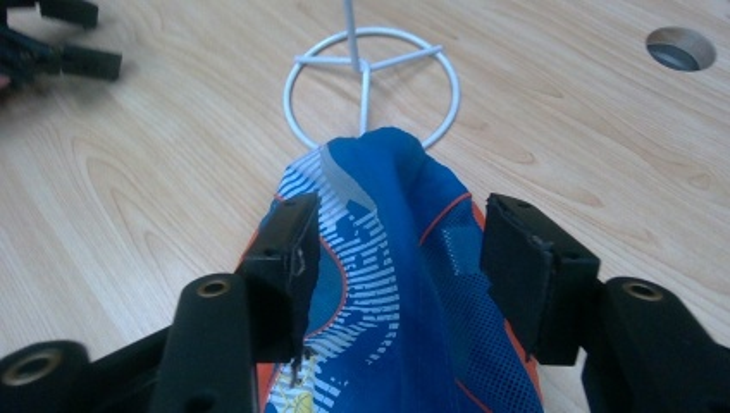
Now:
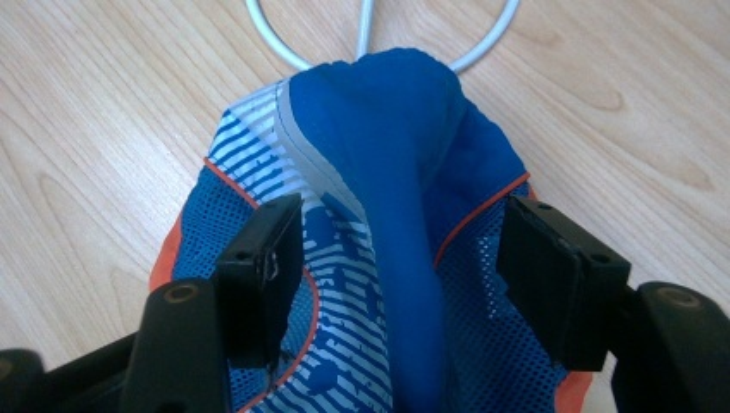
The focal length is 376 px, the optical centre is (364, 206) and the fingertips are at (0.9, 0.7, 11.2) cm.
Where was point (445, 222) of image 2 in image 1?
[424, 220]
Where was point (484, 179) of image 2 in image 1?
[444, 196]
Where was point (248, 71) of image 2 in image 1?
[288, 158]
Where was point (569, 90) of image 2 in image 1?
[498, 153]
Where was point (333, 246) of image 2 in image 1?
[354, 241]
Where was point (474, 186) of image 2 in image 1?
[438, 201]
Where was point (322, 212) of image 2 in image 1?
[347, 218]
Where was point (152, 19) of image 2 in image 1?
[225, 133]
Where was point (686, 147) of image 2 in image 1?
[579, 181]
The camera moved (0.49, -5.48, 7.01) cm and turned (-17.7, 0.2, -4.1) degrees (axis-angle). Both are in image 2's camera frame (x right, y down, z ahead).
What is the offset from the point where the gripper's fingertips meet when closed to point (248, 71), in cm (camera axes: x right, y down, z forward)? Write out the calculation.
Match in image 1: (288, 158)
Lens distortion: small
Without the rotation = (288, 158) rotated by (17.7, -0.2, 4.1) degrees = (288, 25)
Parallax in y = 25 - 71 = -46 px
Pixels from centre = 25 - 206 = -181 px
Depth = (focal length * move down - pixels from centre * move ahead) / parallax = (376 * (-5.48) - (-181) * 7.01) / (-46) = (-2060.48 - (-1268.81)) / (-46) = -791.67 / (-46) = 17.2 cm
Right of the camera = (x - centre x) * depth / focal length = (248 - 364) * 17.2 / 376 = -5.3 cm
Down from the camera = (y - centre y) * depth / focal length = (71 - 206) * 17.2 / 376 = -6.2 cm
Offset = (right, down, depth) - fingertips = (-5.3, -6.2, 17.2) - (0.9, 0.7, 11.2) = (-6.2, -6.9, 6.0) cm
Between the fingers? no
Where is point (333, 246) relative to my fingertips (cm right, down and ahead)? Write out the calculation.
Match in image 1: (354, 241)
Lens distortion: small
Without the rotation = (354, 241) rotated by (17.7, -0.2, 4.1) degrees = (354, 123)
Parallax in y = 123 - 246 = -123 px
Pixels from centre = 123 - 206 = -83 px
Depth = (focal length * move down - pixels from centre * move ahead) / parallax = (376 * (-5.48) - (-83) * 7.01) / (-123) = (-2060.48 - (-581.83)) / (-123) = -1478.65 / (-123) = 12.0 cm
Right of the camera = (x - centre x) * depth / focal length = (333 - 364) * 12.0 / 376 = -1.0 cm
Down from the camera = (y - centre y) * depth / focal length = (246 - 206) * 12.0 / 376 = 1.3 cm
Offset = (right, down, depth) - fingertips = (-1.0, 1.3, 12.0) - (0.9, 0.7, 11.2) = (-1.9, 0.6, 0.8) cm
Between the fingers? maybe
